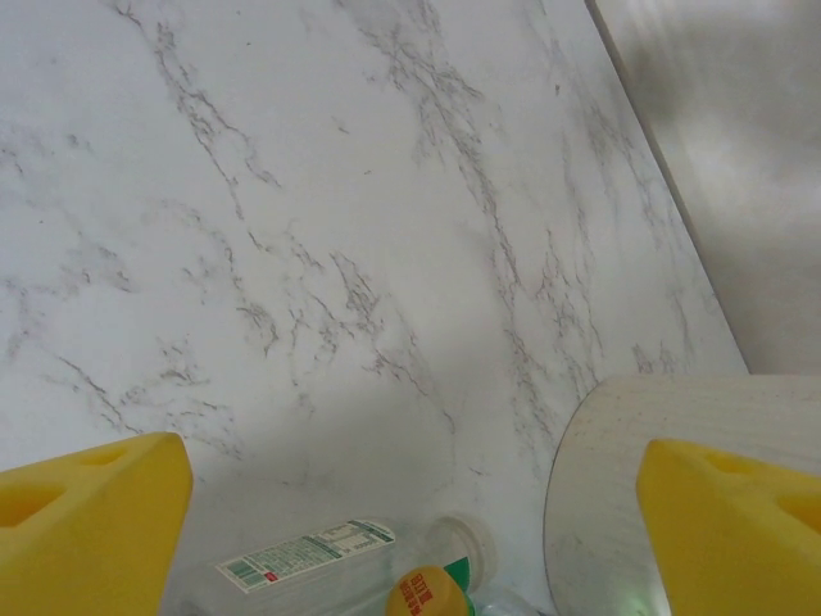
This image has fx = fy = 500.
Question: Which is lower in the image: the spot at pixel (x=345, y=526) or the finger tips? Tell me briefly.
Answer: The spot at pixel (x=345, y=526) is lower in the image.

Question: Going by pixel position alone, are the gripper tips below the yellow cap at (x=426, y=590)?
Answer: No.

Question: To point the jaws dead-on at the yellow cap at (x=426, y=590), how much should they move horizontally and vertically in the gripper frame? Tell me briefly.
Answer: Roughly 5 mm to the right and 115 mm down.

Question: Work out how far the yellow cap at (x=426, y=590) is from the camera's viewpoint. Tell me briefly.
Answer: It's 189 mm away.

